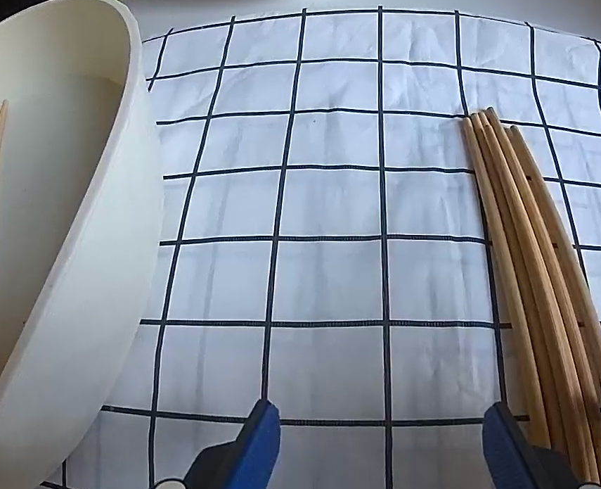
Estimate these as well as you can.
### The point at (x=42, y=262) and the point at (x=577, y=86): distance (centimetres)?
30.9 cm

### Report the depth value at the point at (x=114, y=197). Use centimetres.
12.3 cm

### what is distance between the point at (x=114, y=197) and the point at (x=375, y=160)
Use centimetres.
12.6 cm

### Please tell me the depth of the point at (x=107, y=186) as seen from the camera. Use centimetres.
11.7 cm

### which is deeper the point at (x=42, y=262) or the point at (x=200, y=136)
the point at (x=200, y=136)

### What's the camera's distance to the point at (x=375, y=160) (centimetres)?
20.5 cm

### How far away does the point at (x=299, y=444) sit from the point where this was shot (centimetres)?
14.6 cm

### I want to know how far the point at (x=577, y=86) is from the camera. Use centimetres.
21.5 cm

